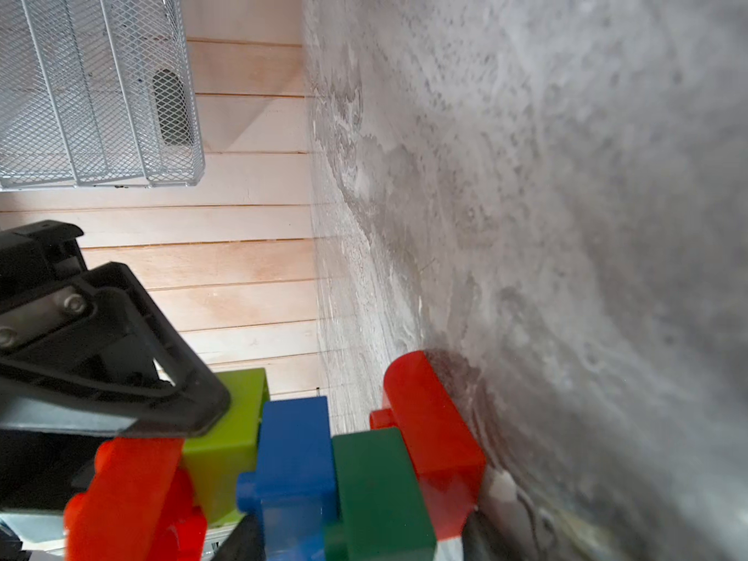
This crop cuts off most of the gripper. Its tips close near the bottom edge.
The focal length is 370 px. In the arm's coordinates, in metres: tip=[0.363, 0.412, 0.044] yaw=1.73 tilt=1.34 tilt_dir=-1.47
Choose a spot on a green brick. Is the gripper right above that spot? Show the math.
Green brick: pixel (382, 536)
Going straight down, the gripper lands at: (369, 534)
Gap right in the image ≈ 0.012 m
Gap up in the image ≈ 0.014 m
Image right, in the arm's axes = (cos(yaw), sin(yaw)) = (cos(1.73), sin(1.73)) = (-0.159, 0.987)
Image up, in the arm's axes = (-sin(yaw), cos(yaw)) = (-0.987, -0.159)
Move = gap right * image right + gap up * image up = 0.012 * (-0.159, 0.987) + 0.014 * (-0.987, -0.159) = (-0.016, 0.010) m
Target = tip + move = (0.363, 0.412) + (-0.016, 0.010) = (0.347, 0.422) m
Length of the move = sqrt((-0.016)^2 + 0.010^2) = 0.019 m
Lined up (within 0.02 m)? 0.019 < 0.02, so yes
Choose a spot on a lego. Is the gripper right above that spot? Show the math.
Lego: pixel (287, 492)
Going straight down, the gripper lands at: (369, 534)
Gap right in the image ≈ 0.000 m
Gap up in the image ≈ 0.018 m
Image right, in the arm's axes = (cos(yaw), sin(yaw)) = (cos(1.73), sin(1.73)) = (-0.159, 0.987)
Image up, in the arm's axes = (-sin(yaw), cos(yaw)) = (-0.987, -0.159)
Move = gap right * image right + gap up * image up = 0.000 * (-0.159, 0.987) + 0.018 * (-0.987, -0.159) = (-0.018, -0.003) m
Target = tip + move = (0.363, 0.412) + (-0.018, -0.003) = (0.345, 0.409) m
Length of the move = sqrt((-0.018)^2 + (-0.003)^2) = 0.018 m
Lined up (within 0.02 m)? 0.018 < 0.02, so yes
